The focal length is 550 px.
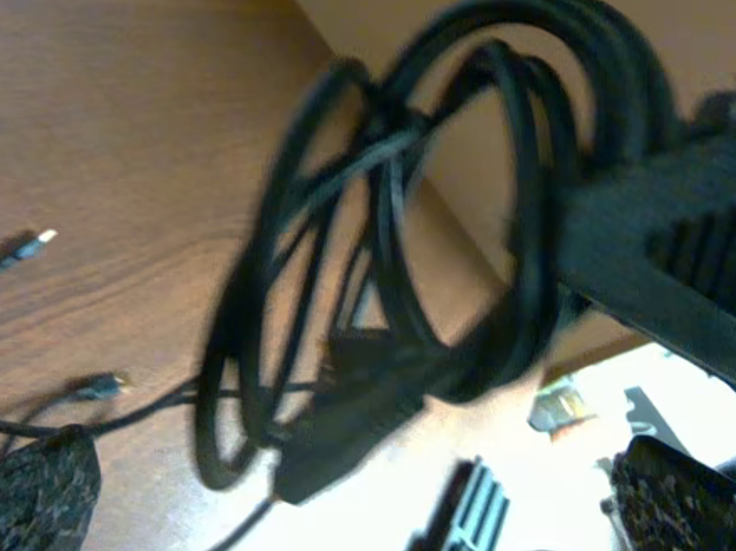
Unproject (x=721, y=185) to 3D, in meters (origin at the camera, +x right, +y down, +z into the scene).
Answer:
(0.056, -0.014, 0.085)

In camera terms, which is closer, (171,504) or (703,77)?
(171,504)

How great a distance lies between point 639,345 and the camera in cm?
78.3

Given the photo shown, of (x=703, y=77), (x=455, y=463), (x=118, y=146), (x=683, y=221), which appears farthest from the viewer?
(x=703, y=77)

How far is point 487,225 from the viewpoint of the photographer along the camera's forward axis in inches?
33.35

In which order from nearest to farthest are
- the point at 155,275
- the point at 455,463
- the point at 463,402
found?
1. the point at 463,402
2. the point at 155,275
3. the point at 455,463

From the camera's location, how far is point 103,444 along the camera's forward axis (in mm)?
337

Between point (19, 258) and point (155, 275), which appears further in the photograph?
point (155, 275)

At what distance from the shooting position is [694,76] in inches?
25.60

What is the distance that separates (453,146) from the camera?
82.8 cm

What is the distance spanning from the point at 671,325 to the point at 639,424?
2702mm

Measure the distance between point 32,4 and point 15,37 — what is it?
2.07 inches

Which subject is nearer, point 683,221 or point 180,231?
point 683,221

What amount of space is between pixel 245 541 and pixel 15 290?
22.3 centimetres

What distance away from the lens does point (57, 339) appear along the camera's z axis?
1.144 ft

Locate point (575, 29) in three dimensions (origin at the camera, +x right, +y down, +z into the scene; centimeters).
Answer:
(3.8, -4.5, 9.8)

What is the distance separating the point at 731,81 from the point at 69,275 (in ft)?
2.378

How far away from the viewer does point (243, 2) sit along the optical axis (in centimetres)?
73.6

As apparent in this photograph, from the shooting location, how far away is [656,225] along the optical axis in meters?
0.086

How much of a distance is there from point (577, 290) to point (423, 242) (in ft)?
2.183

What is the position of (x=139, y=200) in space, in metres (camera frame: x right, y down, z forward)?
(-0.188, -0.062, 0.449)

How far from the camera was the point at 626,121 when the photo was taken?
0.297ft

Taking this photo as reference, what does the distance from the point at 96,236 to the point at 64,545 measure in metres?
0.361
